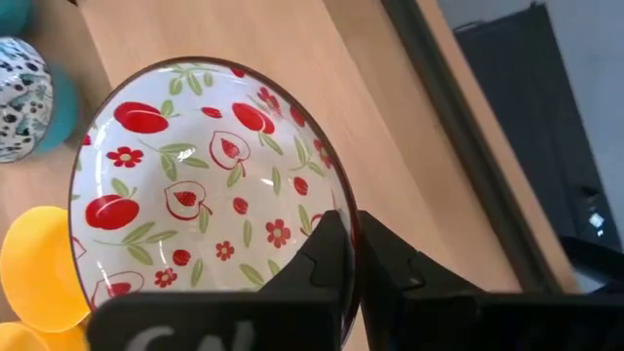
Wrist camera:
Q1. From where this photo was taken, how far away is the spot at pixel (607, 212)?
A1. 19.3 in

Q2. Between the spot at pixel (74, 197) and the spot at pixel (338, 69), which is further from where the shot was taken?
A2. the spot at pixel (338, 69)

Q3. Along the viewing direction, how far away is the spot at pixel (587, 165)?
A3. 19.7 in

Q4. Report the depth value at the spot at pixel (95, 270).
A4. 5.2 in

Q5. Tell me the distance from the viewpoint to the spot at pixel (326, 32).
A5. 9.6 in

Q6. What is the depth value of the spot at pixel (278, 35)?
A6. 9.7 in

